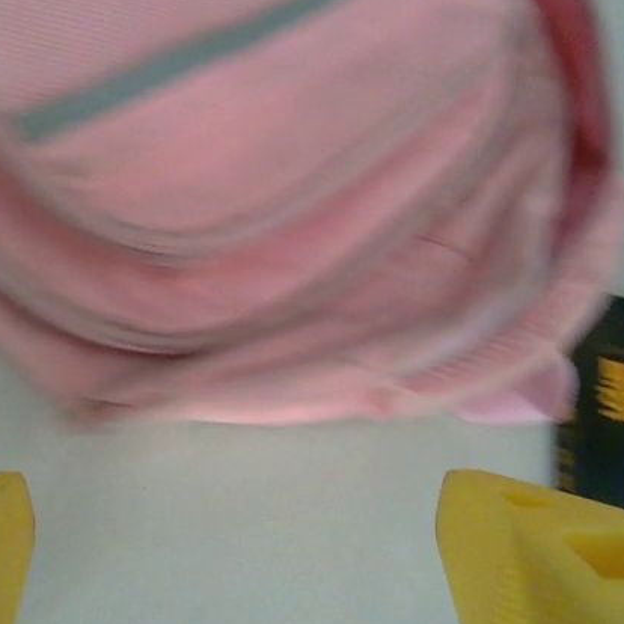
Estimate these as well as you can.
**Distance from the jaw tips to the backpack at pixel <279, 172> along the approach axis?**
~105 millimeters

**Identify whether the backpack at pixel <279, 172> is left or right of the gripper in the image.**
right

